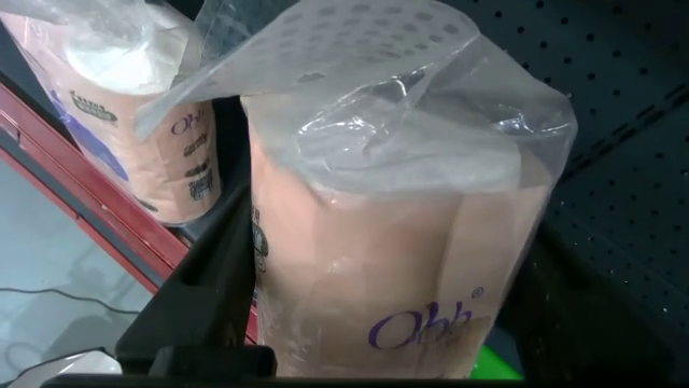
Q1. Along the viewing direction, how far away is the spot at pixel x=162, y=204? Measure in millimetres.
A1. approximately 314 millimetres

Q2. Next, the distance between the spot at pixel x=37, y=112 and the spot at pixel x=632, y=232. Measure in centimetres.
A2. approximately 66 centimetres

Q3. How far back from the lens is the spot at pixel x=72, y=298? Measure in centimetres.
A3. approximately 106 centimetres

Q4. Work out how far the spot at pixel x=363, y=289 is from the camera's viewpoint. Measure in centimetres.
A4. approximately 8 centimetres

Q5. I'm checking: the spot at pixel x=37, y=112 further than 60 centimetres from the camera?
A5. no

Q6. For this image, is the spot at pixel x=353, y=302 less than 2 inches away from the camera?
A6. no

